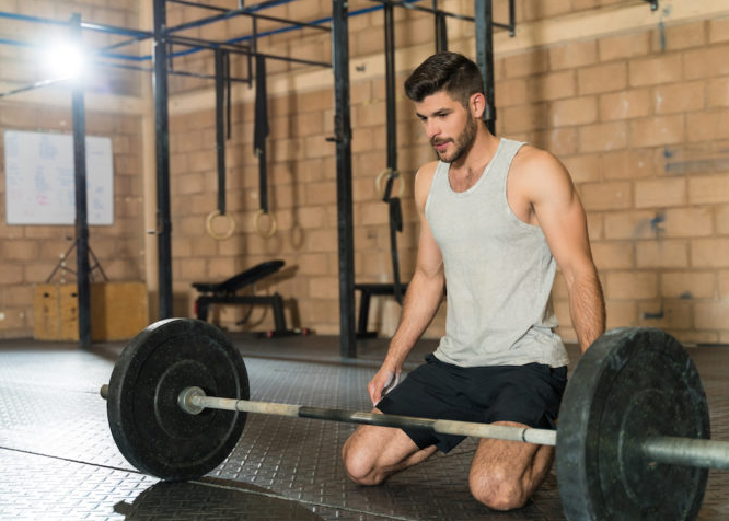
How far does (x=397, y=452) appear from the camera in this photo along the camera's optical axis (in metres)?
2.57

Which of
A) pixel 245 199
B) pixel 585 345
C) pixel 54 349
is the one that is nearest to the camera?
pixel 585 345

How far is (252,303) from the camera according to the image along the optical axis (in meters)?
7.99

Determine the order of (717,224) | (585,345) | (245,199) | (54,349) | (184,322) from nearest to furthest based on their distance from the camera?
(585,345) < (184,322) < (717,224) < (54,349) < (245,199)

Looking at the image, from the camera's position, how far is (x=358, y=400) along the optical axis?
4169 millimetres

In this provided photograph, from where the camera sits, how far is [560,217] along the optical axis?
236cm

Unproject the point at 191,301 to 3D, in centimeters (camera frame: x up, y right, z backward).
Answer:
(-40, -169, -911)

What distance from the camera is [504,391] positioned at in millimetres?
2388

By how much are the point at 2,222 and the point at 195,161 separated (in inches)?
73.3

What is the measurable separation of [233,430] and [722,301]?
418cm

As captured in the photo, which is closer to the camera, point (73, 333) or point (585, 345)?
point (585, 345)

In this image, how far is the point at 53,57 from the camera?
28.4 ft

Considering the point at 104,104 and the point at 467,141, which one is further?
the point at 104,104

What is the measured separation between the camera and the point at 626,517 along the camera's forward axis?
175 cm

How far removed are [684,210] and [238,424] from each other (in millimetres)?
4201

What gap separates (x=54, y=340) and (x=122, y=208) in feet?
5.78

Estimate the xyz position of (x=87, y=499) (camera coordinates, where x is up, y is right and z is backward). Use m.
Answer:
(-0.65, -0.75, -2.53)

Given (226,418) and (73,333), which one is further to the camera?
(73,333)

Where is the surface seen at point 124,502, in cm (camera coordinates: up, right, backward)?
(-65, -64, -249)

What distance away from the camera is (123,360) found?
2.55 meters

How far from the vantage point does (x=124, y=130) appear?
363 inches

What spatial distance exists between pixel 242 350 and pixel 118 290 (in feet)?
5.71

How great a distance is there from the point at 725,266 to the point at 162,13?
4365mm
